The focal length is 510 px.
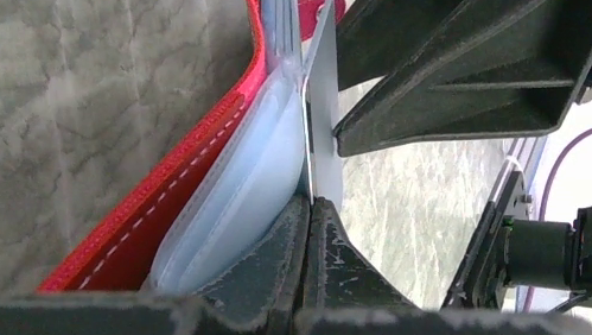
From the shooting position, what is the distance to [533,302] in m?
0.52

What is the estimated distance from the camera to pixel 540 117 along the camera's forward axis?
174 mm

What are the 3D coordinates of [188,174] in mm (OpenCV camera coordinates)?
(-22, 1, 110)

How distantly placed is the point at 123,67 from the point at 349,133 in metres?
0.08

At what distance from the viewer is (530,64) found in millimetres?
161

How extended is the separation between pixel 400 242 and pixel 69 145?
22.6 cm

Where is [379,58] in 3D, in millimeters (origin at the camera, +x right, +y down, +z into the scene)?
(31, -40, 186)

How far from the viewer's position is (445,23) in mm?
150

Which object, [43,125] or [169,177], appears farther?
[43,125]

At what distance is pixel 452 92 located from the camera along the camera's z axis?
0.542 feet

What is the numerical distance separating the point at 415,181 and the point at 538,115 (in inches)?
6.96

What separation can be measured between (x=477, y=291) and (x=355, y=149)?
309 millimetres

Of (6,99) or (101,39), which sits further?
(101,39)

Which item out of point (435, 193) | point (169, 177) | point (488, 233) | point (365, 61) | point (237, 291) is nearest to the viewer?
point (237, 291)

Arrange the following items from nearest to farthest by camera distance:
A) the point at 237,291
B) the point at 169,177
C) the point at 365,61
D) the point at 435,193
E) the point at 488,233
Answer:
the point at 237,291 < the point at 169,177 < the point at 365,61 < the point at 435,193 < the point at 488,233

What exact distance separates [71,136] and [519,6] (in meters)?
0.13

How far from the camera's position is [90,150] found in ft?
0.53

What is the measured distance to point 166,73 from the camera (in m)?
0.18

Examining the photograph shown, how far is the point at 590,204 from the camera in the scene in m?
0.71

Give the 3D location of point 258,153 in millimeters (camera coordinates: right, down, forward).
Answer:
(-8, -3, 113)

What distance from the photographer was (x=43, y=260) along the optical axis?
0.15 meters

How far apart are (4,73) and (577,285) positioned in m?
0.44
